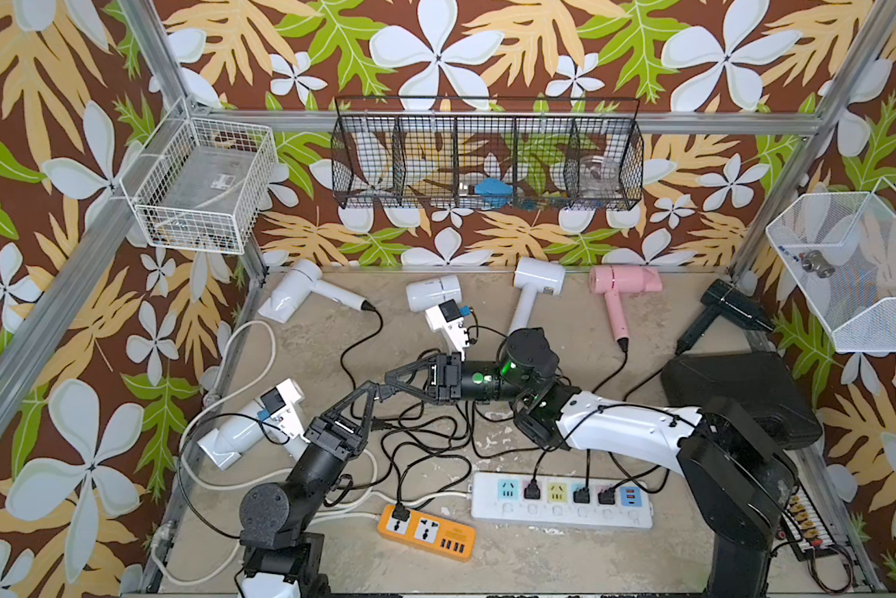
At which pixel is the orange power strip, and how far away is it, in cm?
(432, 533), 81.6 cm
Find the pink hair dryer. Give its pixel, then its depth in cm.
(610, 281), 113.6 cm
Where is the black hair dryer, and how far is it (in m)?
(721, 299), 1.110 m
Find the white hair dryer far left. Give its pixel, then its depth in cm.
(295, 283), 114.5 cm
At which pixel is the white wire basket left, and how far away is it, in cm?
(198, 185), 86.5 cm
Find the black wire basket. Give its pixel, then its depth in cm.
(399, 151), 98.1 cm
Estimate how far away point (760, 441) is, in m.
0.515
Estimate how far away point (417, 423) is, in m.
0.972
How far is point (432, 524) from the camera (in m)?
0.830
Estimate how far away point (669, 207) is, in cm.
113.2
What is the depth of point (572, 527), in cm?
84.6
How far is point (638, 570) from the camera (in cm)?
81.5
